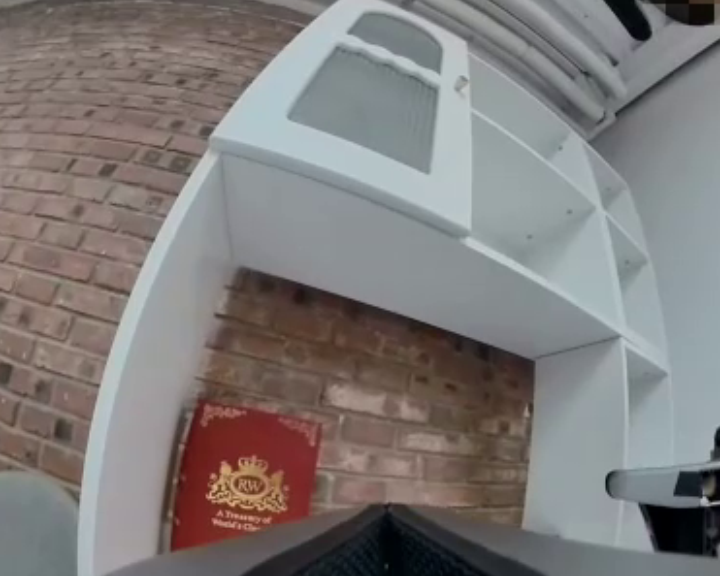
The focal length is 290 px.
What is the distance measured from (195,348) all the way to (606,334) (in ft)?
2.298

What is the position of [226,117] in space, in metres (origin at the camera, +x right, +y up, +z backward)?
(-0.142, 0.188, -0.298)

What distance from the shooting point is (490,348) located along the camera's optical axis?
0.693 m

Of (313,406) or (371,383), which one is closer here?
(313,406)

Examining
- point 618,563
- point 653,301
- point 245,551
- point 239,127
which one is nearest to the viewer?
point 618,563

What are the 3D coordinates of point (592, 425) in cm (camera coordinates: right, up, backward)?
(44.2, -23.8, -40.9)

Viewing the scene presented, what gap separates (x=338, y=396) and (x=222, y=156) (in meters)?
0.428

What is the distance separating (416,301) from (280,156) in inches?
12.60

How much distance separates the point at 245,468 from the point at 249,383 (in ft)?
0.610

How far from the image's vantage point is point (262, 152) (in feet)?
0.964

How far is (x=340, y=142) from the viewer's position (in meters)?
0.327

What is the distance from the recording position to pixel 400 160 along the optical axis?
0.350 metres

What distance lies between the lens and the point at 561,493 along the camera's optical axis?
0.397 meters

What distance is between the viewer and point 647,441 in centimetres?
44.5

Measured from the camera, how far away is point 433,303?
1.644 ft

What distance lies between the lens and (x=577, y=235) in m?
0.612

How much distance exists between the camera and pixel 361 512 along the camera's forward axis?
83 mm

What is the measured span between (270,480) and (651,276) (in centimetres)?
103.2

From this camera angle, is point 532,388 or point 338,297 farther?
point 532,388

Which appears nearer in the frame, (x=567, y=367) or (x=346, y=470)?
(x=346, y=470)

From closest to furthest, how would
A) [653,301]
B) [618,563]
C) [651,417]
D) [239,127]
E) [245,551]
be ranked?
1. [618,563]
2. [245,551]
3. [239,127]
4. [651,417]
5. [653,301]

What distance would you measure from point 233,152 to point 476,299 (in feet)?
1.282

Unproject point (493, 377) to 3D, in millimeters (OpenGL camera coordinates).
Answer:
(338, -215, -663)
